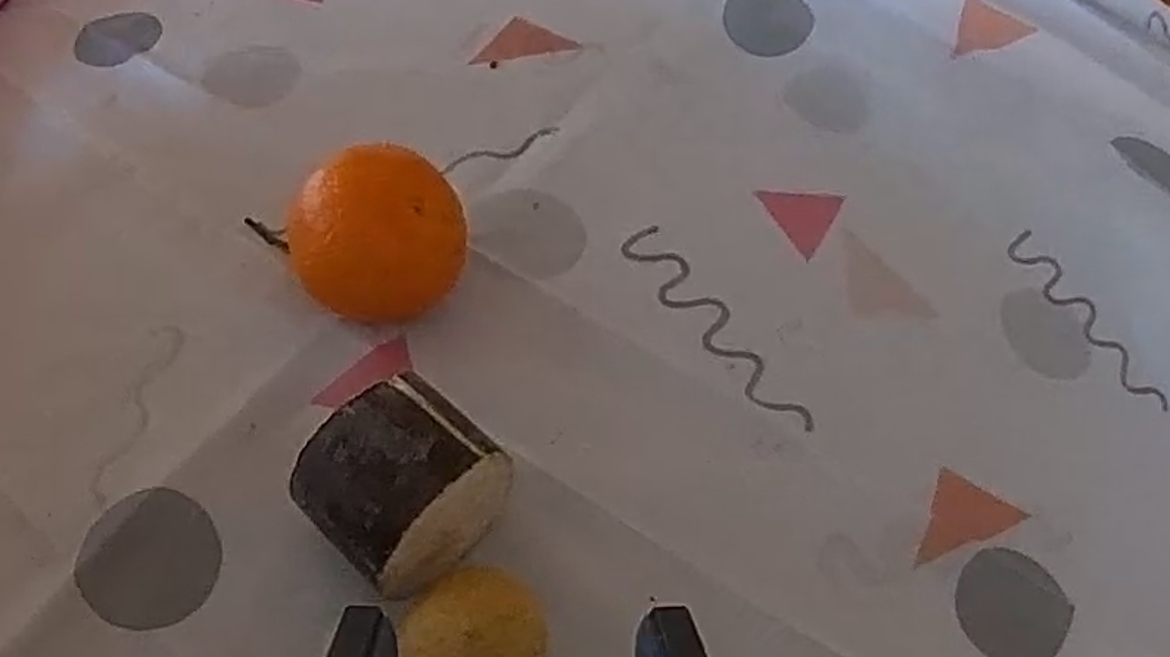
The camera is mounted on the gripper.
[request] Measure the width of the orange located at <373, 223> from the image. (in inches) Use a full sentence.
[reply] A gripper closing on the orange located at <373, 223> needs an opening of about 1.5 in.
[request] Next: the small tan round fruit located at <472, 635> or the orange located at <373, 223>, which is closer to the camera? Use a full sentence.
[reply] Looking at the small tan round fruit located at <472, 635> and the orange located at <373, 223>, the camera sits closer to the small tan round fruit.
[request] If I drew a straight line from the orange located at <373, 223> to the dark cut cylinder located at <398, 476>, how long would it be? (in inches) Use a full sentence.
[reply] Taking depth into account, the orange located at <373, 223> and the dark cut cylinder located at <398, 476> are 2.4 in apart.
